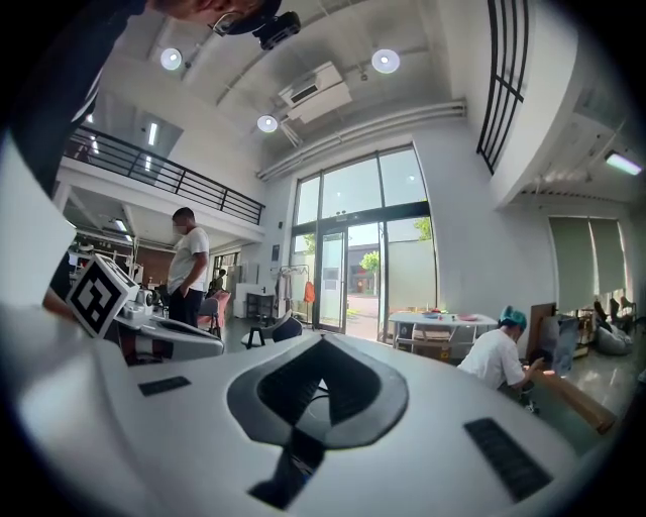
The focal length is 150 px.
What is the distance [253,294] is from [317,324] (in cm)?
199.2

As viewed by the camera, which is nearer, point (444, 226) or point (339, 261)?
point (444, 226)

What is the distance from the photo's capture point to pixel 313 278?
367.6 centimetres

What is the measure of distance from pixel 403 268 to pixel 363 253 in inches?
34.78

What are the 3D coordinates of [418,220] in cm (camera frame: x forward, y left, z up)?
(274.3, -188.6, 78.6)

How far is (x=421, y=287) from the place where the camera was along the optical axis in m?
2.53

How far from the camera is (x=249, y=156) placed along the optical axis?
4288 mm

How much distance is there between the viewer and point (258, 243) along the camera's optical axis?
4.62 m

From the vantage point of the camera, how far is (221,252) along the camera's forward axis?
5447mm

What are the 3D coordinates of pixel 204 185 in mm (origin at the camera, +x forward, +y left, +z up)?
(3222, 3219, 1993)

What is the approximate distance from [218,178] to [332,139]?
3394mm

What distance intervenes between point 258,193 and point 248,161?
3.868 feet

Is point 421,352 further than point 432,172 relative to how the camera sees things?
No

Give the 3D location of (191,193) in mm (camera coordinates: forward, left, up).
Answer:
(2998, 3429, 1706)

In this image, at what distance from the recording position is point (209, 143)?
10.454 ft

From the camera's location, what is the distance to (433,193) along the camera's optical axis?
2.43m

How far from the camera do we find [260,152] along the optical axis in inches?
181.54

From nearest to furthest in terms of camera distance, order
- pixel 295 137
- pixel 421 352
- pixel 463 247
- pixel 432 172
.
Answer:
pixel 421 352
pixel 463 247
pixel 432 172
pixel 295 137

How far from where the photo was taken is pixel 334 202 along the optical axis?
384.8 centimetres

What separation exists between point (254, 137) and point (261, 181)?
5.471 feet

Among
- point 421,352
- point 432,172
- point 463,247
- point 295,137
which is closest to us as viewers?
point 421,352

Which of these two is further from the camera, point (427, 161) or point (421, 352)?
point (427, 161)

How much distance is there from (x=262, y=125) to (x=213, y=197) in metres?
2.37
